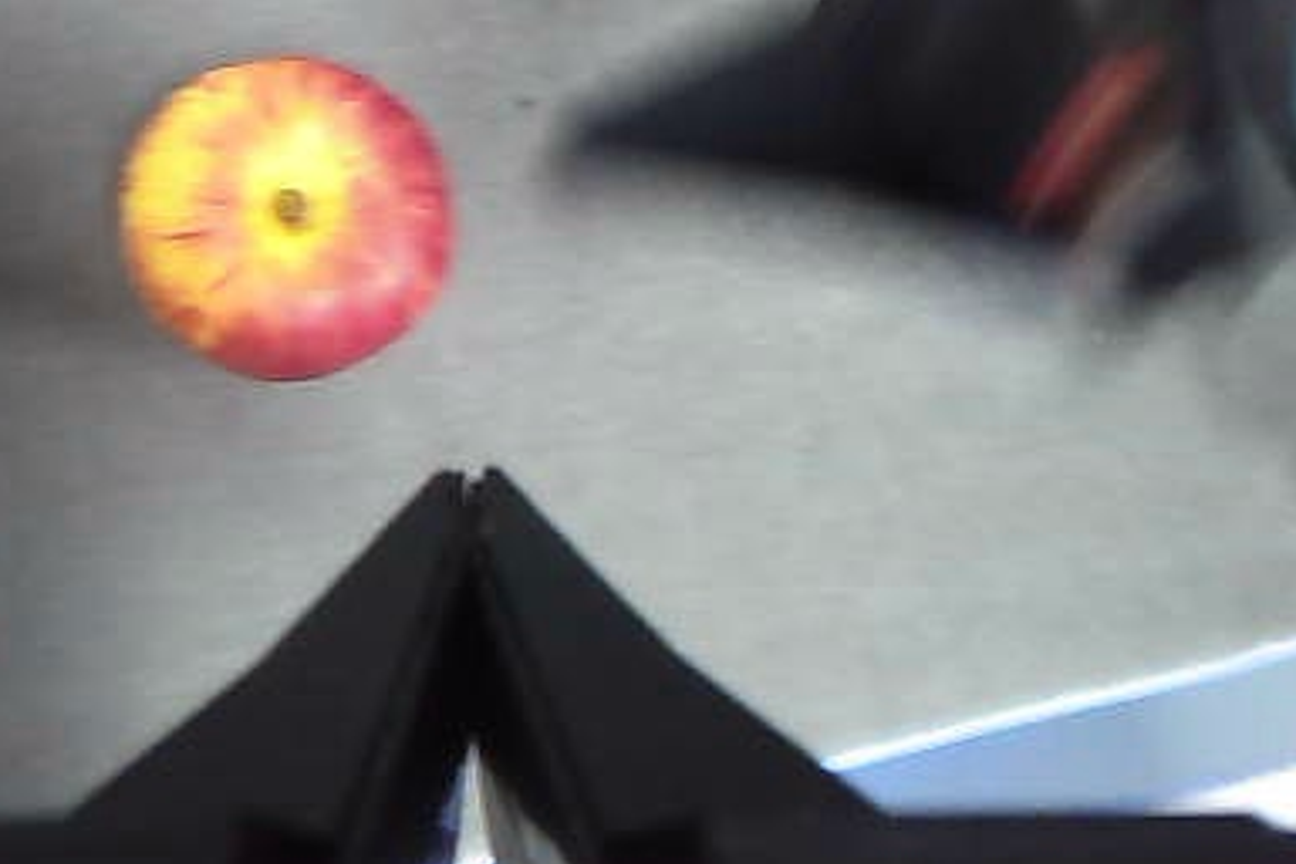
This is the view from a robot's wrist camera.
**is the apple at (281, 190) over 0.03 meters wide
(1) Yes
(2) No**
(1) Yes

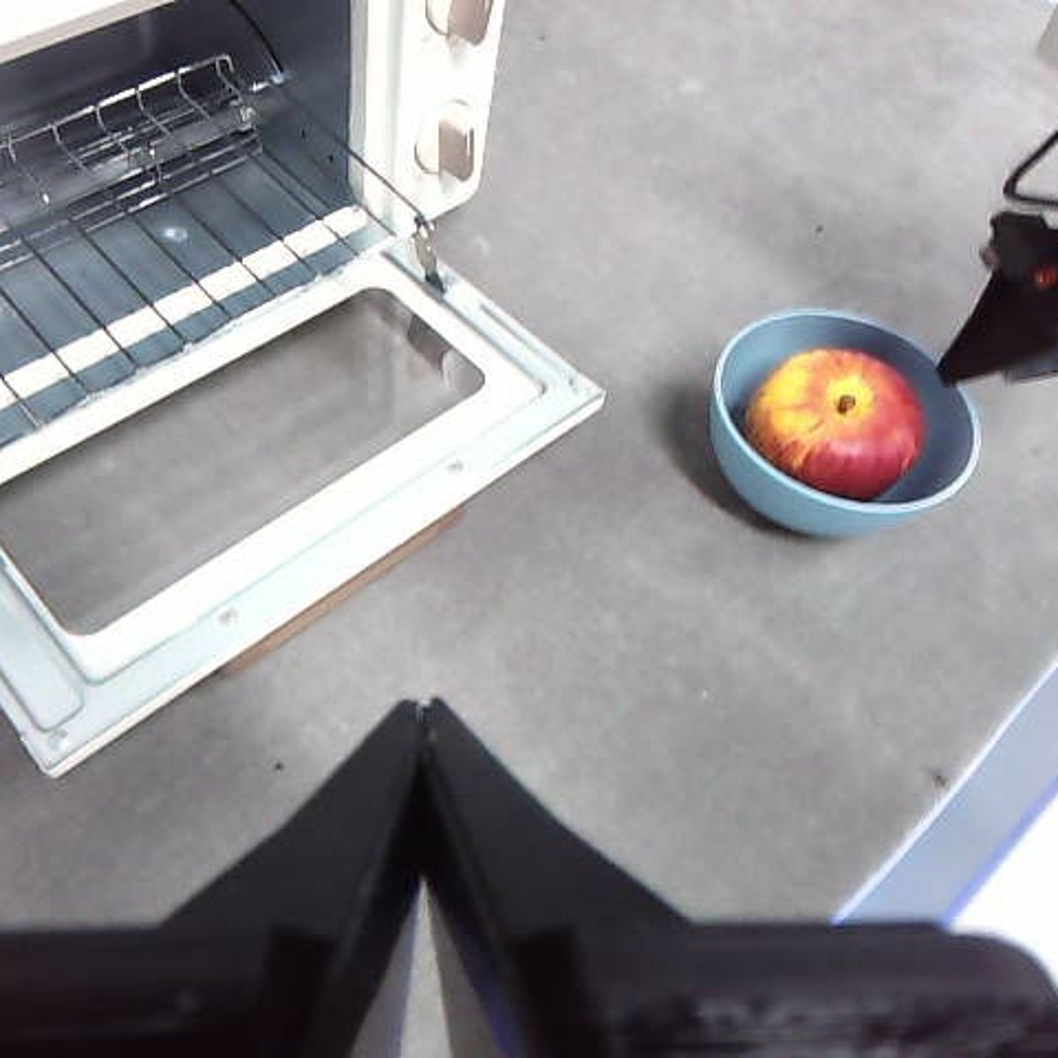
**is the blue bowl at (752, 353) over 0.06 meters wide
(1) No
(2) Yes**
(2) Yes

